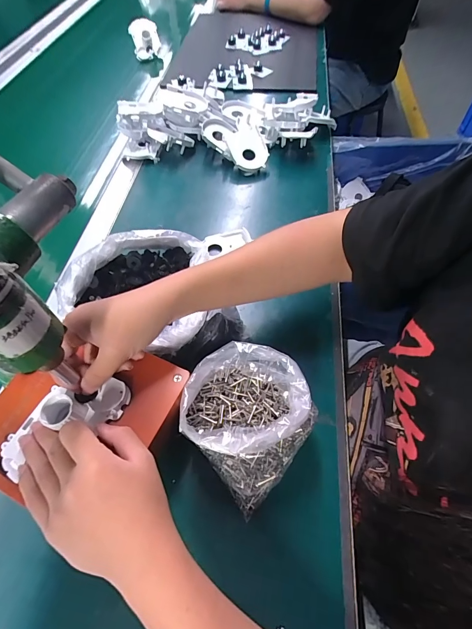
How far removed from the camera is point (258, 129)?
1.915 ft

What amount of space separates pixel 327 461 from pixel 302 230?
0.779 feet

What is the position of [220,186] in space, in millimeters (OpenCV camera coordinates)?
(-26, -224, 572)

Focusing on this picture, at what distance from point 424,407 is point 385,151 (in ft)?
2.691

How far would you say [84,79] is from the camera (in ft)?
2.882

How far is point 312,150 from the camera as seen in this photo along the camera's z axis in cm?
61.5

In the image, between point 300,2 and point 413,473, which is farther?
point 300,2

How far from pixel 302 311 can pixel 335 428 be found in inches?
5.86

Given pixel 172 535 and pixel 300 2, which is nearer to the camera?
pixel 172 535

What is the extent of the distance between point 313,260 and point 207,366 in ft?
0.500

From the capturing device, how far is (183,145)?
59.2 centimetres

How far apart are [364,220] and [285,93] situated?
52.8cm

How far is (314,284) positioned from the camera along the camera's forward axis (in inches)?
14.10

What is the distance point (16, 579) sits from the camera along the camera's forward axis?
27.8 centimetres

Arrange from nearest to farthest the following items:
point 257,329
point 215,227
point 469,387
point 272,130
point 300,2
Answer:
point 469,387 < point 257,329 < point 215,227 < point 272,130 < point 300,2

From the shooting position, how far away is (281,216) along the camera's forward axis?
1.707 ft

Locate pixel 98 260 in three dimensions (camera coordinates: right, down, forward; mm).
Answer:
(-169, -66, 403)

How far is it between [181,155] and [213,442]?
0.533 meters

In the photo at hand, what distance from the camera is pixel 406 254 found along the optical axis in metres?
0.284

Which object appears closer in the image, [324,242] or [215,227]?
[324,242]

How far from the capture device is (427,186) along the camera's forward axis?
0.858 ft

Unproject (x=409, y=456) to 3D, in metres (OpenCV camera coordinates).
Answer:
(0.124, 0.101, 0.233)

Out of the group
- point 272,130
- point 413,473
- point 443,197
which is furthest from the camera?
point 272,130
